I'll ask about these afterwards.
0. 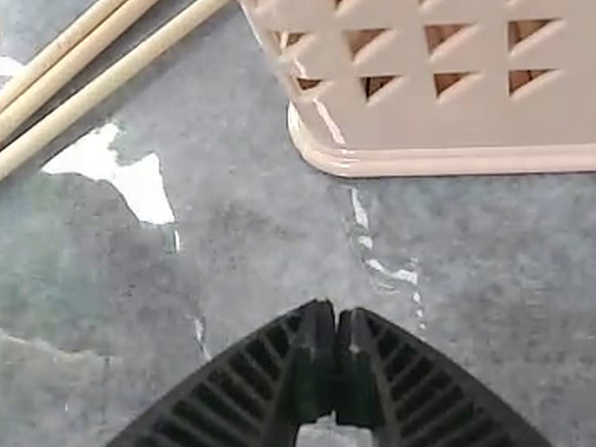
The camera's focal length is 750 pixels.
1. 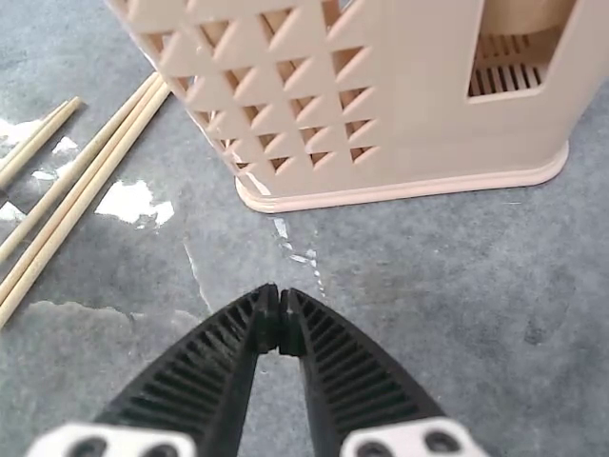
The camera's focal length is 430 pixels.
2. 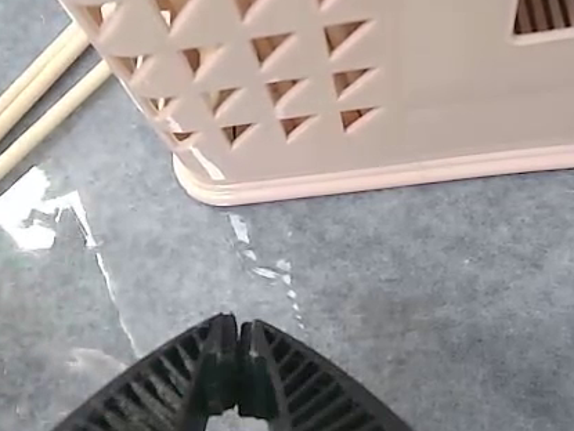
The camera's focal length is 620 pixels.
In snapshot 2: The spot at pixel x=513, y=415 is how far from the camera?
about 156 millimetres

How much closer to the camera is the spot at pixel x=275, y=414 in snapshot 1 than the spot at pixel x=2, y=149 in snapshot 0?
64 millimetres

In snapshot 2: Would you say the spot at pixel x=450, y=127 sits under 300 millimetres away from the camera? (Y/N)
Y

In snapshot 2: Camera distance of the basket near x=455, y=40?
about 134 millimetres

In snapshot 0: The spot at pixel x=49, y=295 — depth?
about 201 millimetres

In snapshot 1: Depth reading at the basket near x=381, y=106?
about 136 millimetres

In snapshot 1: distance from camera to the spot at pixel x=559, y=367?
about 151 millimetres

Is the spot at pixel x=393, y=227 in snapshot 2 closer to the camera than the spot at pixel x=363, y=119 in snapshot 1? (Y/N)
N

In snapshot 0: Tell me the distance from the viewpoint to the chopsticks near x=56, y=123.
about 225 millimetres

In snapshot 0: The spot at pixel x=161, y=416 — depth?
about 104 millimetres

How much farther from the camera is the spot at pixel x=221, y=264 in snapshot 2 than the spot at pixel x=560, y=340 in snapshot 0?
29 millimetres

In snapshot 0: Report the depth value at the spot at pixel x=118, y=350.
about 189 millimetres

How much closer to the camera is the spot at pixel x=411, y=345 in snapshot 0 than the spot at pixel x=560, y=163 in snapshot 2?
61 millimetres

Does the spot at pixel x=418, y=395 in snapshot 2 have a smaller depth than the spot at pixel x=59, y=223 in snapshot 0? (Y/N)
Y

